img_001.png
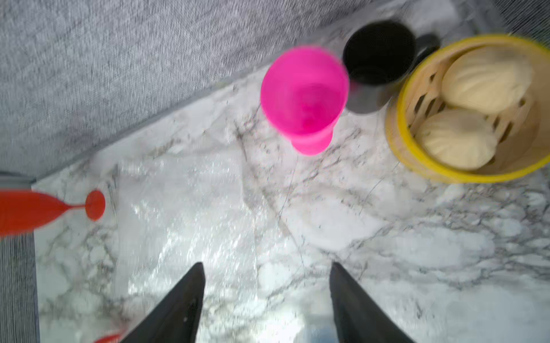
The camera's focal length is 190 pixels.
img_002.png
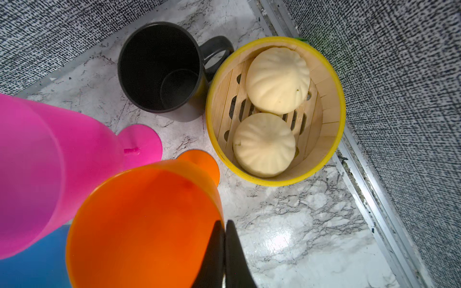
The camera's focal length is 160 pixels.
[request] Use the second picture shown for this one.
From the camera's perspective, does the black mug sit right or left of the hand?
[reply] left
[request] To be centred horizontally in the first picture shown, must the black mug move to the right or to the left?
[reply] left
